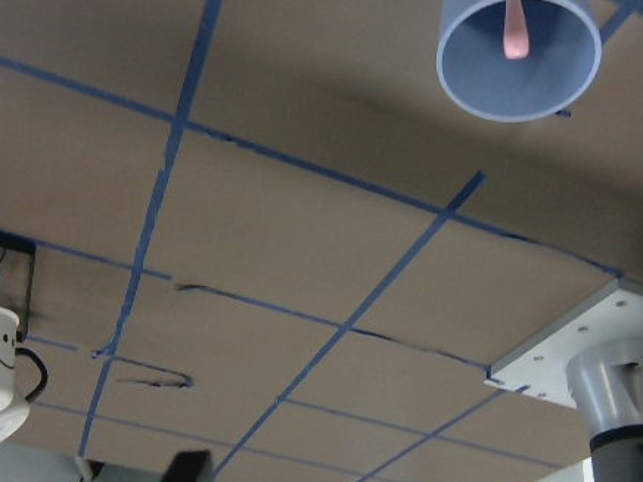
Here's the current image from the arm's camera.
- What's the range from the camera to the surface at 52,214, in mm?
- I'd say 660 mm.
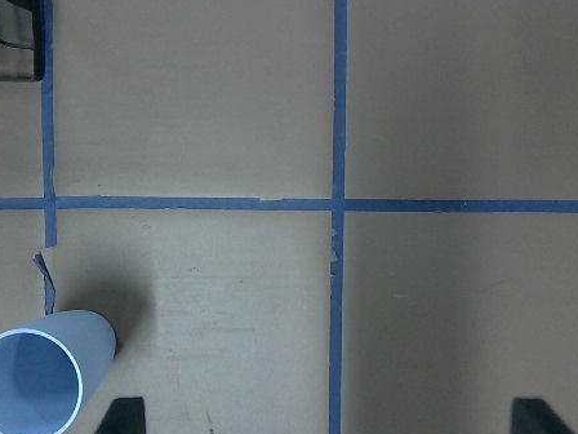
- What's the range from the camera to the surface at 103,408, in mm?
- I'd say 508 mm.
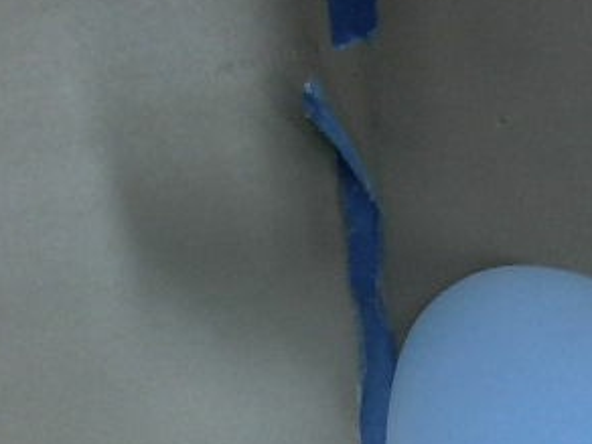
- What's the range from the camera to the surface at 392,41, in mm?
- I'd say 198 mm.
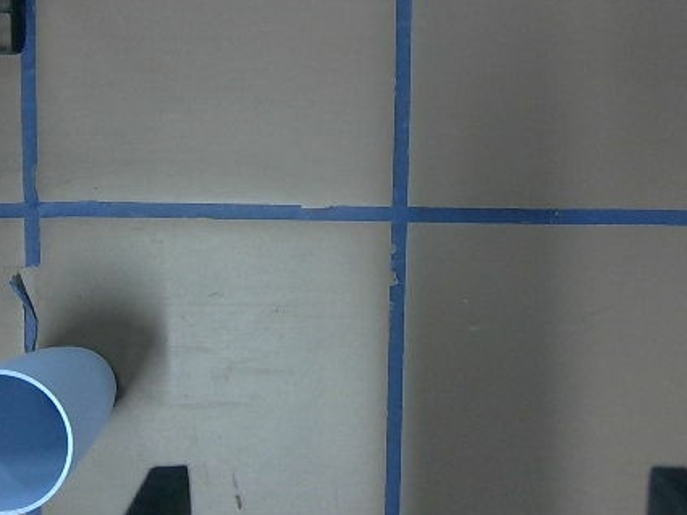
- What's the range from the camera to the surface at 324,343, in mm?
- I'd say 491 mm.
